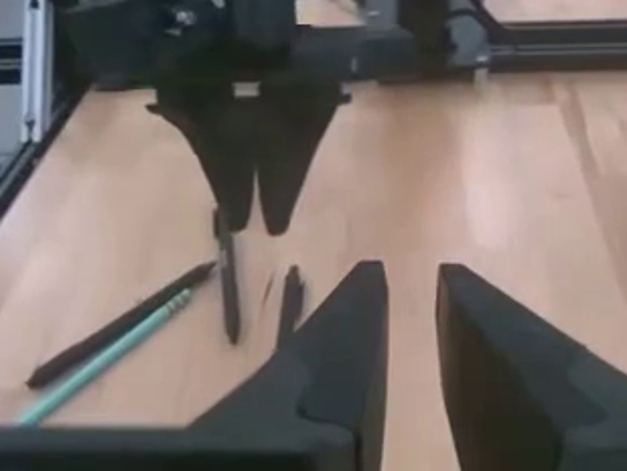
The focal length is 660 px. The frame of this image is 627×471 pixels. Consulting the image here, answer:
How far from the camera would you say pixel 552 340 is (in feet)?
0.252

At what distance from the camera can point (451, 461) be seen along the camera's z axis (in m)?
0.359

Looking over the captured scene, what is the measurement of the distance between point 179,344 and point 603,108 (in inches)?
16.84

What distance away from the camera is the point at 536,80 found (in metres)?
0.634

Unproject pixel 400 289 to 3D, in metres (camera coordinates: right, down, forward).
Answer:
(0.060, 0.036, 0.452)

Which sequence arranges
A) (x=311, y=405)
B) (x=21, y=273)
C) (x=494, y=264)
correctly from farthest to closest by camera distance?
(x=21, y=273) → (x=494, y=264) → (x=311, y=405)

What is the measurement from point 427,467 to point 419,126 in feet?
1.072

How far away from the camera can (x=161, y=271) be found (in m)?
0.489

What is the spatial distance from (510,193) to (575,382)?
46.9 cm

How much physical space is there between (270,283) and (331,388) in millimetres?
405

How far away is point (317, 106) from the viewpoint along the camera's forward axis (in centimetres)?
31.9

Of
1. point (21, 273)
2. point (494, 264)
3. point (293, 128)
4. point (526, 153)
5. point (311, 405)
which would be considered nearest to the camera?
point (311, 405)

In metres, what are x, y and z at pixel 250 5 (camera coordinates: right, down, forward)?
(-0.027, -0.098, 0.278)

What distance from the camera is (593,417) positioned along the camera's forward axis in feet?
0.198

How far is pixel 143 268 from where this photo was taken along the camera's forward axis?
19.41 inches

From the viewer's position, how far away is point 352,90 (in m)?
0.653

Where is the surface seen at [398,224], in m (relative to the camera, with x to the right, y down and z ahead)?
(0.066, -0.009, 0.501)

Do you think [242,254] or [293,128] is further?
[242,254]

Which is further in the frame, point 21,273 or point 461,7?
point 461,7

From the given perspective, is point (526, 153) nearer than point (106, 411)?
No

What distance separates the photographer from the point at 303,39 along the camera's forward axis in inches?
11.01

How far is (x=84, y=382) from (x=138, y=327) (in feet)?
0.152

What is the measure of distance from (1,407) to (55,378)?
0.033 meters
